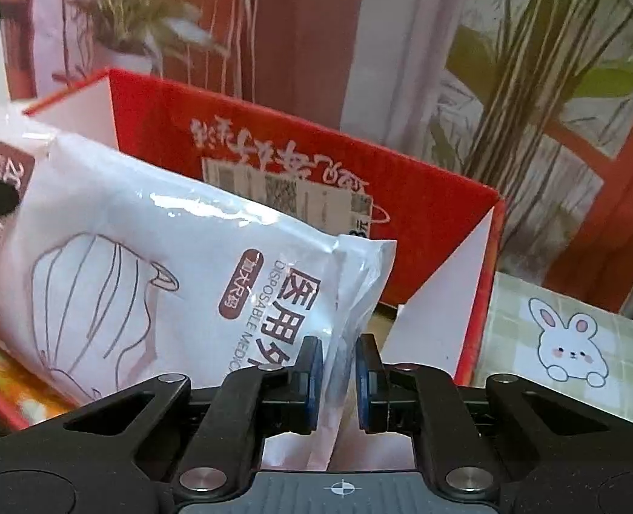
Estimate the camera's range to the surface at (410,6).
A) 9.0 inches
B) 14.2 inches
B) 14.2 inches
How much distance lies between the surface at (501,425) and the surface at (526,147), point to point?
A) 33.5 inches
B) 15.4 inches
B) 15.4 inches
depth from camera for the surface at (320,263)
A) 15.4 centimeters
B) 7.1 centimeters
A) 15.4 centimeters
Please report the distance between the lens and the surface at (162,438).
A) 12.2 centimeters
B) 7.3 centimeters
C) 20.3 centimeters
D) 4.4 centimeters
B) 7.3 centimeters
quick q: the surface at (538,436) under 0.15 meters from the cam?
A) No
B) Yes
B) Yes
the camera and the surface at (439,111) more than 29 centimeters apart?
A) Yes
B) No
A) Yes
